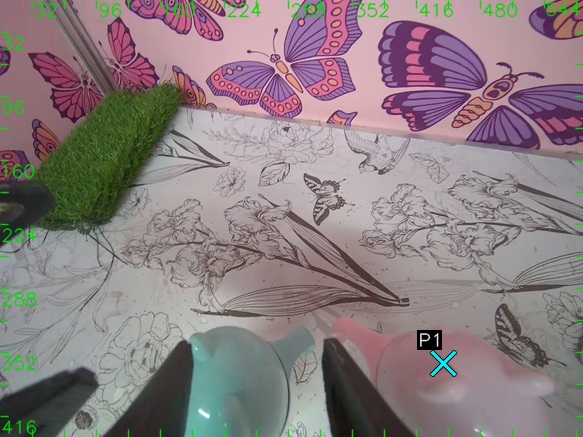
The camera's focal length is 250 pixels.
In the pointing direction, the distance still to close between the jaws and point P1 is 1.4 cm.
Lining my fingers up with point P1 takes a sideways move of 8.9 cm to the right.
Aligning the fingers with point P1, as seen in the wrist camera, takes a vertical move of 2.4 cm down.
